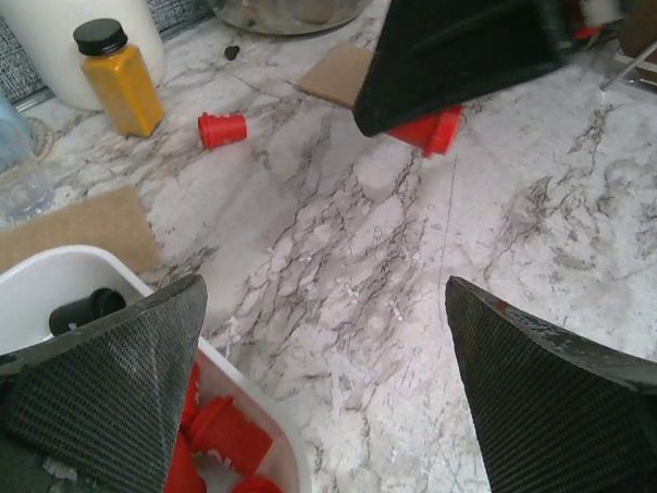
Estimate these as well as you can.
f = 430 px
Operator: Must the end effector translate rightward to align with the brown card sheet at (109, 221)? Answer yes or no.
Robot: No.
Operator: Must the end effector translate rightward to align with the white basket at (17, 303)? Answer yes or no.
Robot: No.
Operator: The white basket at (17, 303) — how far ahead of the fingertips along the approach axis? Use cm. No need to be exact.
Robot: Projected onto the approach axis, the distance from the fingertips to the white basket at (17, 303) comes to 6 centimeters.
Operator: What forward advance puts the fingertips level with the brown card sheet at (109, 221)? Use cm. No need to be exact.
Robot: Looking down the gripper's axis, the fingertips are behind the brown card sheet at (109, 221) by 16 centimeters.
